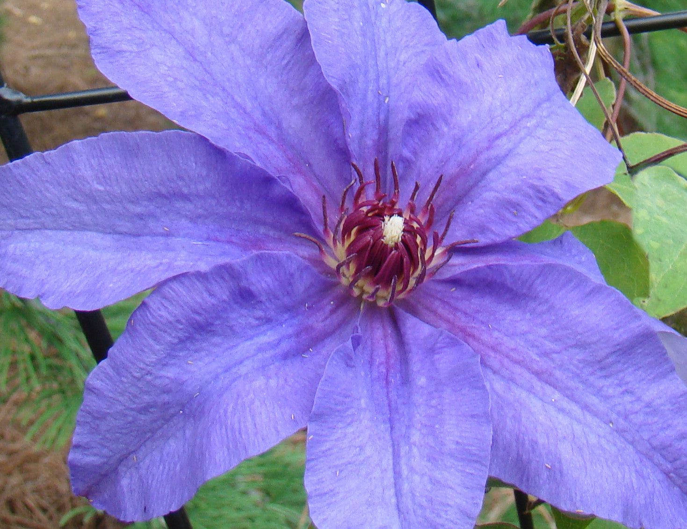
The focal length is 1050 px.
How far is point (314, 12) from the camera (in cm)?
23.1
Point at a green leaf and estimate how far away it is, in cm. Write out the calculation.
Position in the image: (617, 256)
Edge pixels: (590, 222), (648, 294)
Span in pixels = √((648 − 590)² + (294 − 222)²) = 92 px
Actual span ≈ 2.3 cm
Distance from the camera = focal length × actual span ÷ span in pixels = 1050 × 2.3 ÷ 92 = 26.2 cm
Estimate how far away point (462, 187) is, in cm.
23.5
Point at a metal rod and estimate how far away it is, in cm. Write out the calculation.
Position in the image: (95, 332)
Edge pixels: (86, 310), (105, 358)
Span in pixels = √((105 − 86)² + (358 − 310)²) = 52 px
Actual span ≈ 1.4 cm
Distance from the camera = focal length × actual span ÷ span in pixels = 1050 × 1.4 ÷ 52 = 28.3 cm
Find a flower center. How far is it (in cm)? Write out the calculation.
Position in the image: (384, 241)
Edge pixels: (297, 234), (447, 260)
Span in pixels = √((447 − 297)² + (260 − 234)²) = 152 px
Actual span ≈ 3.3 cm
Distance from the camera = focal length × actual span ÷ span in pixels = 1050 × 3.3 ÷ 152 = 22.8 cm
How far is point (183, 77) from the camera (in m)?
0.220
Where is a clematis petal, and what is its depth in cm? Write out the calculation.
Position in the image: (205, 380)
Edge pixels: (77, 493), (322, 277)
Span in pixels = √((322 − 77)² + (493 − 277)²) = 327 px
Actual span ≈ 6.4 cm
Distance from the camera = focal length × actual span ÷ span in pixels = 1050 × 6.4 ÷ 327 = 20.6 cm
